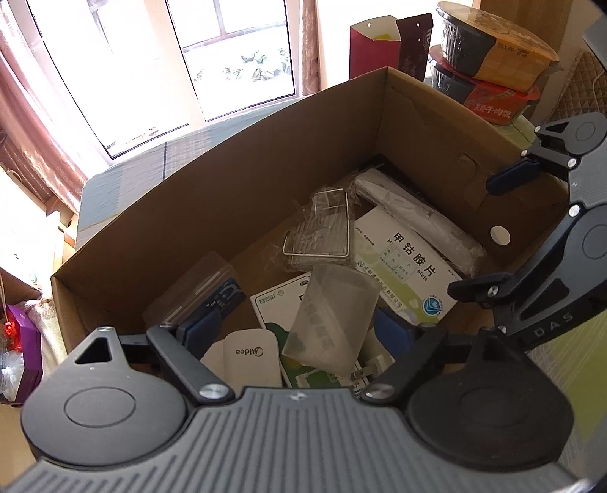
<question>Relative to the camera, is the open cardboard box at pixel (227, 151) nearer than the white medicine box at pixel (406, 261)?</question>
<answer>yep</answer>
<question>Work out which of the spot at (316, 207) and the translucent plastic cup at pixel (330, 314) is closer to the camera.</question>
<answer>the translucent plastic cup at pixel (330, 314)</answer>
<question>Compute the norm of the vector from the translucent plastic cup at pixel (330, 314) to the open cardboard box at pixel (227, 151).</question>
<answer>13.4 cm</answer>
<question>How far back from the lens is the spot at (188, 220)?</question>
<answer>19.9 cm</answer>
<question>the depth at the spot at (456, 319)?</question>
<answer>22.5 cm</answer>
